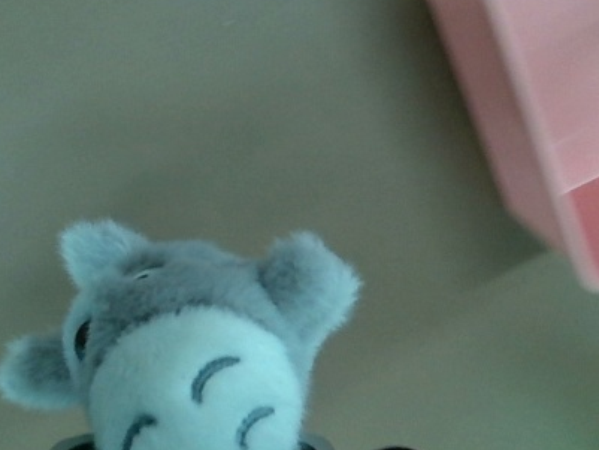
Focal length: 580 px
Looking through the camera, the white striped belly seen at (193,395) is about 10 cm away.
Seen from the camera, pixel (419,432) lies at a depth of 49 cm.
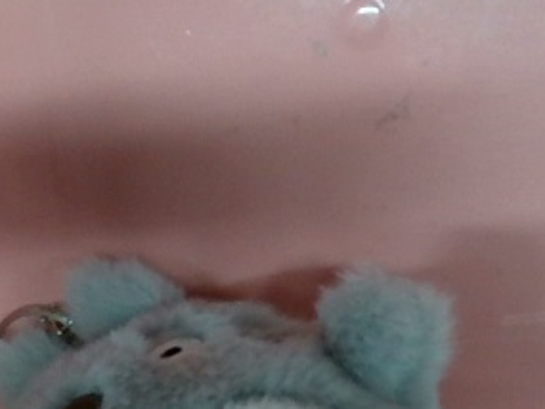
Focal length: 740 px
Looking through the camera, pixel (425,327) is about 12 cm away.
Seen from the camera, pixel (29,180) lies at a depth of 16 cm.
